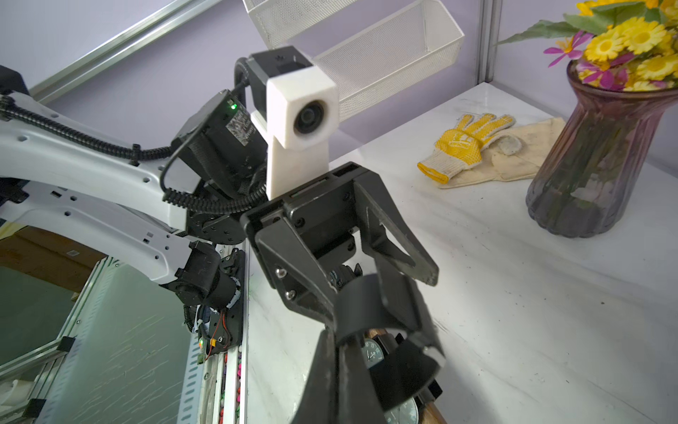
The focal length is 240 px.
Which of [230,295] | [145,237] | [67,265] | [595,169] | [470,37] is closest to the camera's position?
[595,169]

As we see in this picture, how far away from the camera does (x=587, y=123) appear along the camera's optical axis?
25.8 cm

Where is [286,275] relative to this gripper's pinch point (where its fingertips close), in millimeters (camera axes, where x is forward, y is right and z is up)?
(63, -32, 8)

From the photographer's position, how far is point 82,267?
1.107 m

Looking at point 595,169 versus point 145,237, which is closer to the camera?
point 595,169

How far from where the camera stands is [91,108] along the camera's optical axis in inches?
19.27

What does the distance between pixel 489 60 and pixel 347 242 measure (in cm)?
67.6

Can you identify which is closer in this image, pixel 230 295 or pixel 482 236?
pixel 482 236

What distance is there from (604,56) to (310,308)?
31.9 centimetres

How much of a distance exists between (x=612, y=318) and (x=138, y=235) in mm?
614

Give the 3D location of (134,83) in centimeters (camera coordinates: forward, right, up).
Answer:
(48.2, -40.5, 23.2)

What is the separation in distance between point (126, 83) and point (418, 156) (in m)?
0.629

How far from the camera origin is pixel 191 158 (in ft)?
0.683

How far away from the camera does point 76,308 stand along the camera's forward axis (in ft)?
2.200

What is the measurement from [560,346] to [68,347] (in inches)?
38.73

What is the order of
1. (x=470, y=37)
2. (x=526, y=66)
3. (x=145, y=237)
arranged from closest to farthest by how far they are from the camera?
1. (x=145, y=237)
2. (x=526, y=66)
3. (x=470, y=37)

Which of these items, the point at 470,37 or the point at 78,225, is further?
the point at 470,37

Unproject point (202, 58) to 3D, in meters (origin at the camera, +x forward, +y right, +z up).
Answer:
(0.487, -0.270, 0.282)

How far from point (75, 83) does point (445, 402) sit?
773 mm

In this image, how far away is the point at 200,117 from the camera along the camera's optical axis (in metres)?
0.191

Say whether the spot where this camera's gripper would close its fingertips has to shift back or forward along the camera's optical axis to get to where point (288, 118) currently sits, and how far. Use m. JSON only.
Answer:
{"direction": "forward", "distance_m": 0.018}

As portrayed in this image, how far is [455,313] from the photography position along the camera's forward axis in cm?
34.0

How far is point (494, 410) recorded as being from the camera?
0.887 ft

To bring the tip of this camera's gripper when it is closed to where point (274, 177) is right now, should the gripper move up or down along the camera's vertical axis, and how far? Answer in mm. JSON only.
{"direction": "up", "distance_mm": 69}

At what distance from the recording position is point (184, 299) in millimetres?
409

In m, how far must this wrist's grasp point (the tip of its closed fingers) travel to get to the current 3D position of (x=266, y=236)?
0.072

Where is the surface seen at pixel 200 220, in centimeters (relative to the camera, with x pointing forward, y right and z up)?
(25.0, -14.1, -1.3)
